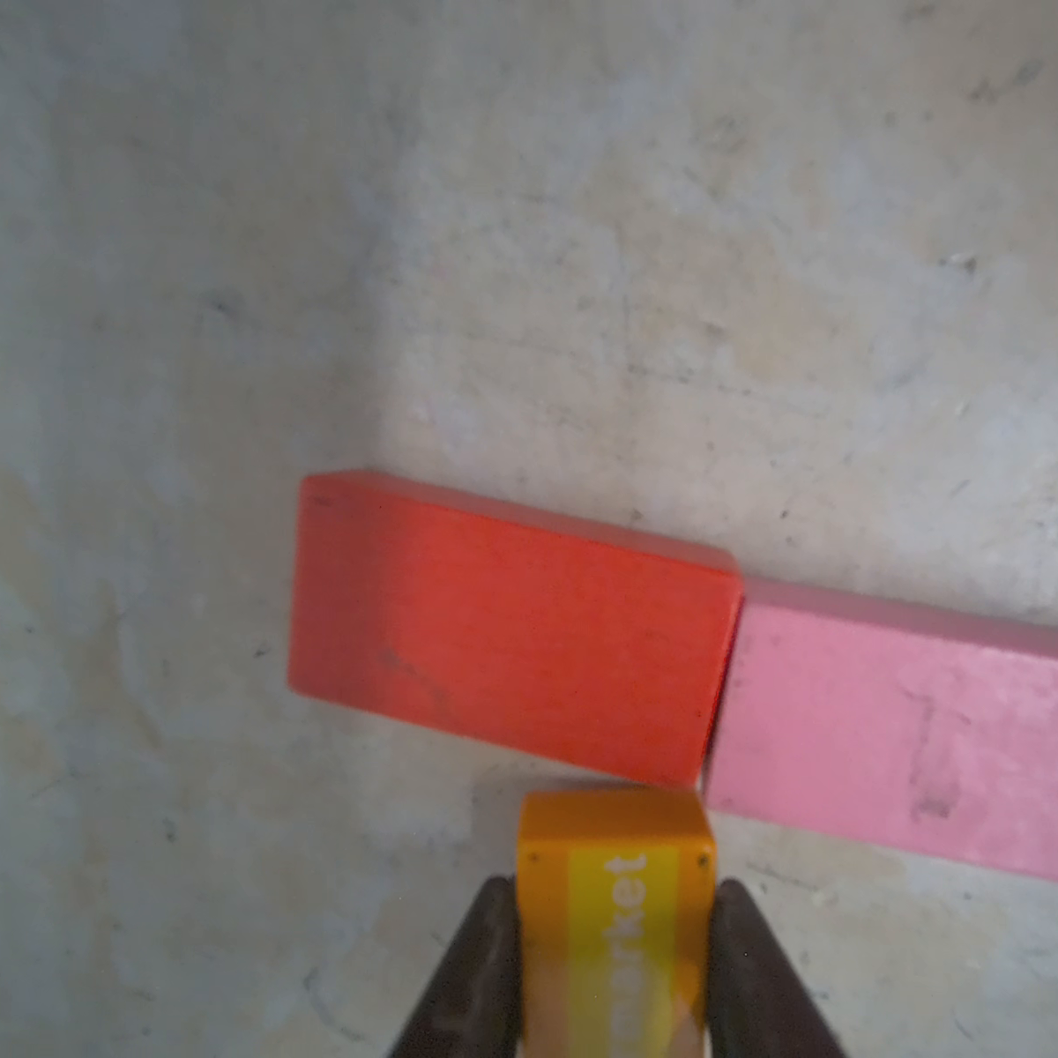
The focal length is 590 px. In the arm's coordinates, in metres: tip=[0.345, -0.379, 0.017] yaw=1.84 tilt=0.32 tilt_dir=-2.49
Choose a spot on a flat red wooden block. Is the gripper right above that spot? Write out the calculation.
Flat red wooden block: at (508, 631)
Where the gripper would land: (593, 889)
Error right in the image: about -0.009 m
Error up in the image: about 0.044 m
Image right, in the arm's axes = (cos(yaw), sin(yaw)) = (cos(1.84), sin(1.84)) = (-0.266, 0.964)
Image up, in the arm's axes = (-sin(yaw), cos(yaw)) = (-0.964, -0.266)
Move = error right * image right + error up * image up = -0.009 * (-0.266, 0.964) + 0.044 * (-0.964, -0.266) = (-0.040, -0.020) m
New position = tip + move = (0.345, -0.379) + (-0.040, -0.020) = (0.305, -0.399) m
Distance to move = sqrt((-0.040)^2 + (-0.020)^2) = 0.045 m
Lined up (within 0.02 m)? 0.045 >= 0.02, so no
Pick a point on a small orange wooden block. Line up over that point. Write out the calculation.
Small orange wooden block: at (614, 852)
Where the gripper would land: (593, 889)
Error right in the image: about 0.004 m
Error up in the image: about 0.015 m
Image right, in the arm's axes = (cos(yaw), sin(yaw)) = (cos(1.84), sin(1.84)) = (-0.266, 0.964)
Image up, in the arm's axes = (-sin(yaw), cos(yaw)) = (-0.964, -0.266)
Move = error right * image right + error up * image up = 0.004 * (-0.266, 0.964) + 0.015 * (-0.964, -0.266) = (-0.016, 0.000) m
New position = tip + move = (0.345, -0.379) + (-0.016, 0.000) = (0.329, -0.379) m
Distance to move = sqrt((-0.016)^2 + 0.000^2) = 0.016 m
Lined up before moving (within 0.02 m)? 0.016 < 0.02, so yes
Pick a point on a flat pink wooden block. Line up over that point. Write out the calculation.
Flat pink wooden block: at (966, 741)
Where the gripper would land: (593, 889)
Error right in the image: about 0.048 m
Error up in the image: about 0.031 m
Image right, in the arm's axes = (cos(yaw), sin(yaw)) = (cos(1.84), sin(1.84)) = (-0.266, 0.964)
Image up, in the arm's axes = (-sin(yaw), cos(yaw)) = (-0.964, -0.266)
Move = error right * image right + error up * image up = 0.048 * (-0.266, 0.964) + 0.031 * (-0.964, -0.266) = (-0.043, 0.038) m
New position = tip + move = (0.345, -0.379) + (-0.043, 0.038) = (0.302, -0.341) m
Distance to move = sqrt((-0.043)^2 + 0.038^2) = 0.057 m
Lined up before moving (within 0.02 m)? 0.057 >= 0.02, so no
